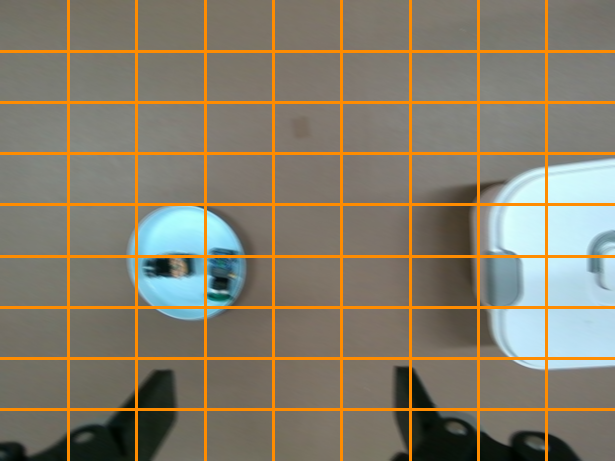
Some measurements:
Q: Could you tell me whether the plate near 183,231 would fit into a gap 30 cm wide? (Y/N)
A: Y
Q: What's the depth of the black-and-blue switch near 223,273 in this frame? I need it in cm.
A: Approximately 56.6 cm.
